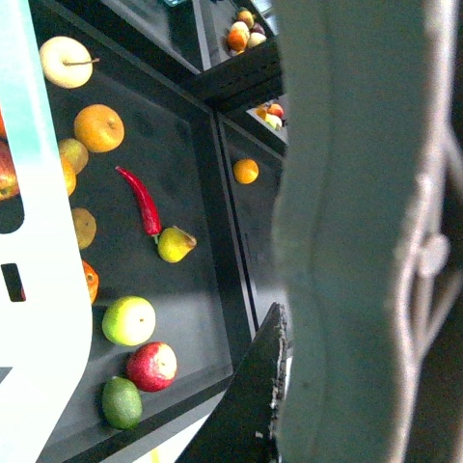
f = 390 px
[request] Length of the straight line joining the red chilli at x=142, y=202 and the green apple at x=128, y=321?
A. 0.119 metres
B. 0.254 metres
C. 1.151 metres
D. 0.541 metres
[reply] B. 0.254 metres
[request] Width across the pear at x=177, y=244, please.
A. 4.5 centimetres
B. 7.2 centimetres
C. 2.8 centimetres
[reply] B. 7.2 centimetres
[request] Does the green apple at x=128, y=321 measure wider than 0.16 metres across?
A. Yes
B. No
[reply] B. No
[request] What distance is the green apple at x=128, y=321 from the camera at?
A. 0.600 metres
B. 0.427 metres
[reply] A. 0.600 metres
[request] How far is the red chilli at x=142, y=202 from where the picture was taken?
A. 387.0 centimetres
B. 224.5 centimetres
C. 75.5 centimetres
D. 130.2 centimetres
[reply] C. 75.5 centimetres
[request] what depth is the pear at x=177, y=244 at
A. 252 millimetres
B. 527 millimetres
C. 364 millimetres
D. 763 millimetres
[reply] D. 763 millimetres
